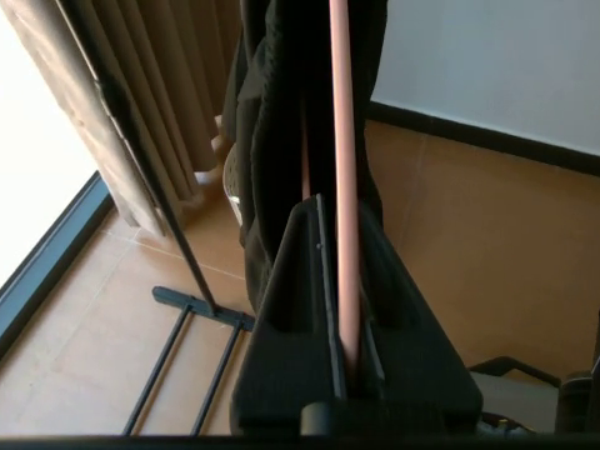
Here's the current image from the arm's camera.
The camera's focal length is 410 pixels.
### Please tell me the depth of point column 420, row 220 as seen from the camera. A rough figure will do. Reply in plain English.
Around 1.4 metres.

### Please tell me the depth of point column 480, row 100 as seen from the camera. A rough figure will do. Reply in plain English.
Around 1.4 metres.

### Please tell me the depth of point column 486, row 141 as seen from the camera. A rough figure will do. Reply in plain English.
Around 1.5 metres.

